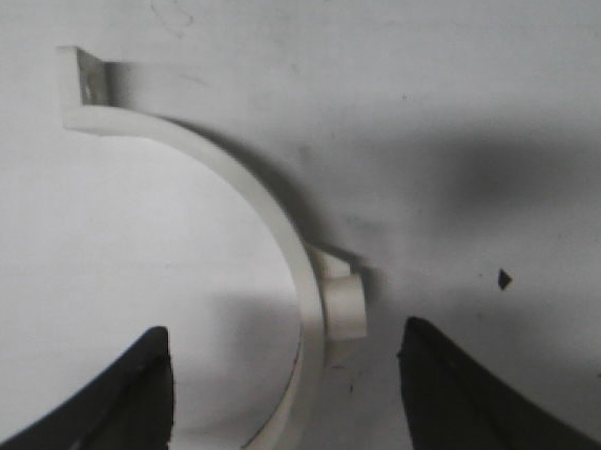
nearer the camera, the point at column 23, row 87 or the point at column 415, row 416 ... the point at column 415, row 416
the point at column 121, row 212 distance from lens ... 6.2 inches
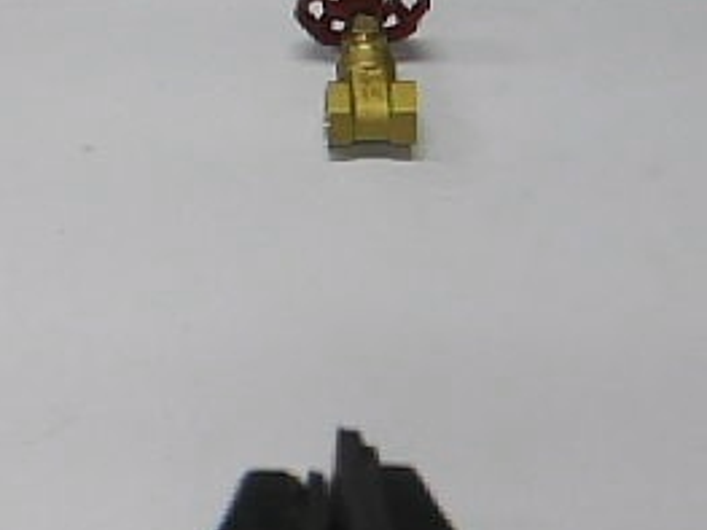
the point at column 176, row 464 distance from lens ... 15.7 inches
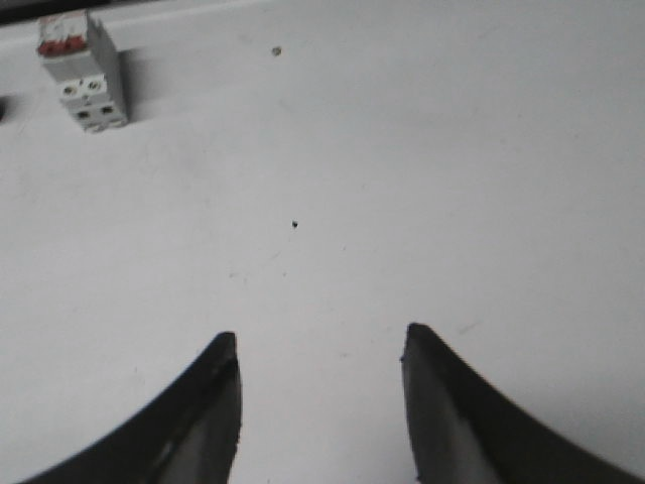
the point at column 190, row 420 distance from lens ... 3.0 inches
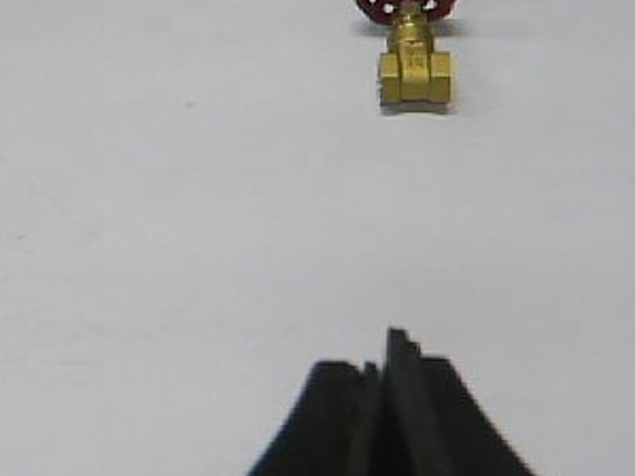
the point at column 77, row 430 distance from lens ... 15.2 inches
